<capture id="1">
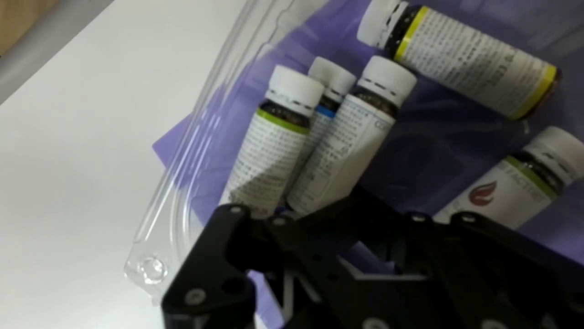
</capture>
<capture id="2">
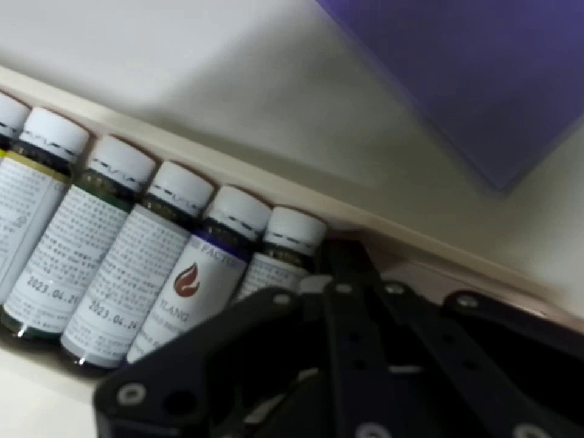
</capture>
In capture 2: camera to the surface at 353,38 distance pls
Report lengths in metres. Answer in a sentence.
From where the picture was taken, the surface at 353,38 is about 0.190 m away.

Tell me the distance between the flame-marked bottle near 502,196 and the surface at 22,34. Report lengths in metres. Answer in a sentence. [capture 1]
The flame-marked bottle near 502,196 and the surface at 22,34 are 0.287 m apart.

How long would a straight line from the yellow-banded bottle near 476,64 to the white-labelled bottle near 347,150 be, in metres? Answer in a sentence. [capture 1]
As the crow flies, the yellow-banded bottle near 476,64 to the white-labelled bottle near 347,150 is 0.057 m.

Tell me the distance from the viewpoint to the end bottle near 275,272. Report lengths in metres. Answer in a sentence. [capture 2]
Measured from the camera, the end bottle near 275,272 is 0.156 m away.

